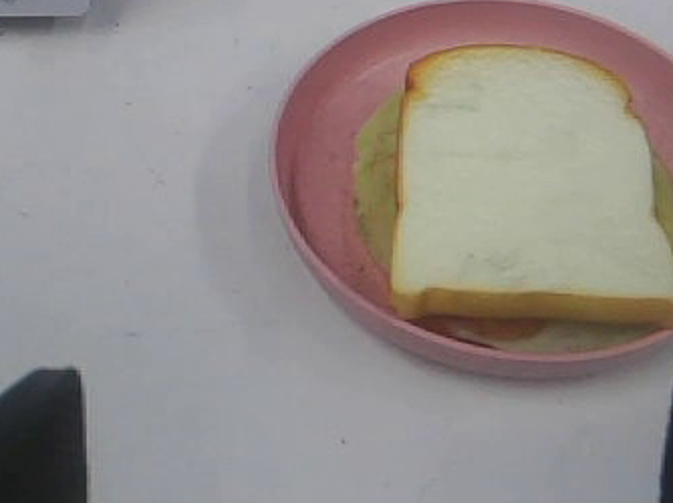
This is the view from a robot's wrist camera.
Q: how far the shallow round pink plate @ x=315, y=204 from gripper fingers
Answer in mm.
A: 325
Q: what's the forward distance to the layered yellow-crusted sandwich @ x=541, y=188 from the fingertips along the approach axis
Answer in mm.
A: 268
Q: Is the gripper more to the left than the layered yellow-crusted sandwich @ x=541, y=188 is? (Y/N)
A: Y
